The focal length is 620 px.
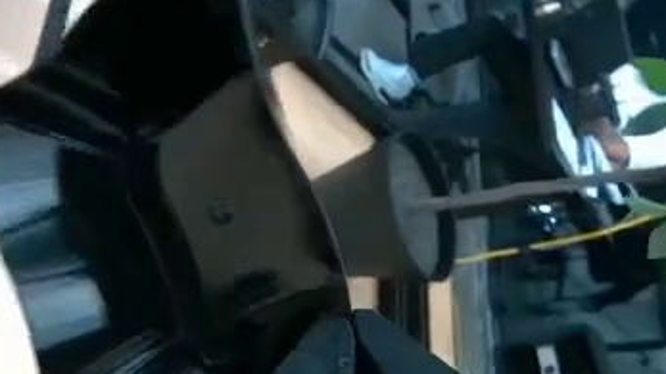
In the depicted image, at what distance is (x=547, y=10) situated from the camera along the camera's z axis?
223.3 cm

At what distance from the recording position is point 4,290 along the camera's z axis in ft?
0.94

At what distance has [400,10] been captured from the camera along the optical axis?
3456mm

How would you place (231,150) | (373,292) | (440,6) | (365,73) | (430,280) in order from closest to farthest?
(231,150)
(430,280)
(373,292)
(365,73)
(440,6)

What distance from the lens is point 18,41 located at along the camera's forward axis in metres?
0.32

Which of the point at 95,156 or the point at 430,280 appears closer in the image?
the point at 95,156

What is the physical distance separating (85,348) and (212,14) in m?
0.08

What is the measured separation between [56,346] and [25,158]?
4.6 centimetres

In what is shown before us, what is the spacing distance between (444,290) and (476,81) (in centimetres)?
265.9

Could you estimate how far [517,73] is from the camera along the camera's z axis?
2.60 metres

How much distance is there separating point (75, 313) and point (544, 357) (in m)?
0.32

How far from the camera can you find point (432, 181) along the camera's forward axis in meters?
0.54

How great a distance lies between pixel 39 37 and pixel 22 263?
0.782 ft

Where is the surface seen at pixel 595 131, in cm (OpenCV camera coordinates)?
(88.1, -18.4, 221.2)

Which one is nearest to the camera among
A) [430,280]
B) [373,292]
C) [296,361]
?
[296,361]

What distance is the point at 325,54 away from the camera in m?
0.58

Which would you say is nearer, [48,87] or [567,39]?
[48,87]

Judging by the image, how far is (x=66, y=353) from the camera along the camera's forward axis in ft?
0.45

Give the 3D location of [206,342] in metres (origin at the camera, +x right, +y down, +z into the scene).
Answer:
(-0.029, 0.035, 0.138)

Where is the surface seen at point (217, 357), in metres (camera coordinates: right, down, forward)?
(-0.026, 0.038, 0.136)

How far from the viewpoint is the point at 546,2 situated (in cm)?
224.9

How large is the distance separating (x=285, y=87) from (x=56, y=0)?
227mm

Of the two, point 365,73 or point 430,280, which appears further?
point 365,73
